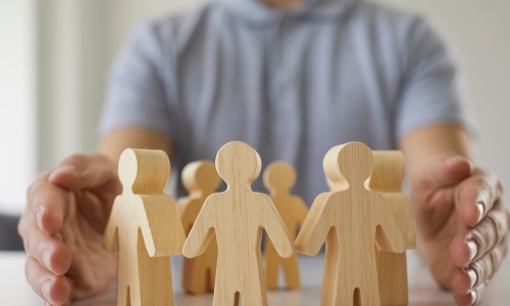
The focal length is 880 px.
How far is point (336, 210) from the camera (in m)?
0.499
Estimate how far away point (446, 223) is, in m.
0.622
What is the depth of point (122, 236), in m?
0.525
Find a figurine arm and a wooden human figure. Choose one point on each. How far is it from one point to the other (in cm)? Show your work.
Figurine arm: at (275, 227), depth: about 49.4 cm
Wooden human figure: at (189, 212), depth: about 59.9 cm
Gap in the image plane: about 5.7 cm
Depth gap = 59.9 - 49.4 = 10.5 cm
Distance = sqrt(gap in the image plane^2 + depth gap^2) = sqrt(5.7^2 + 10.5^2) = 11.9 cm
